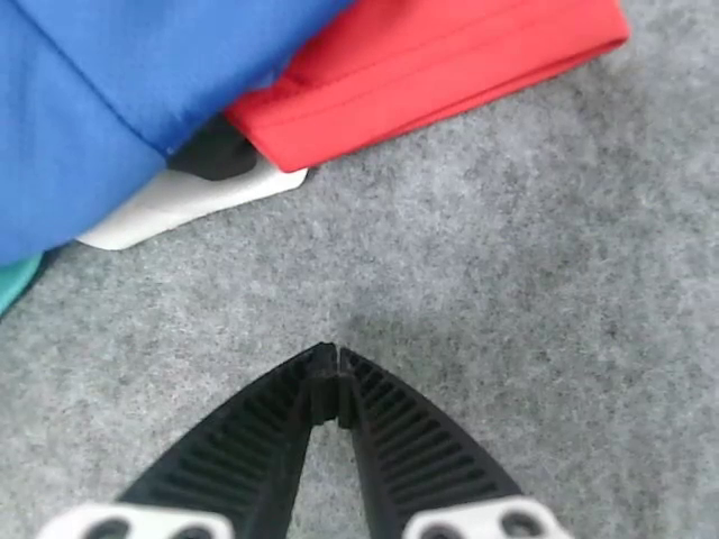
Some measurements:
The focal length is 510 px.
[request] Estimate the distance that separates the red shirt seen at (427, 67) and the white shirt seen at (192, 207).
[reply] Approximately 7.4 centimeters.
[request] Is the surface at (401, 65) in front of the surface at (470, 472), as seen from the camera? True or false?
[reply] False.
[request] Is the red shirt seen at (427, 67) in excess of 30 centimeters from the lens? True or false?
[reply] False.
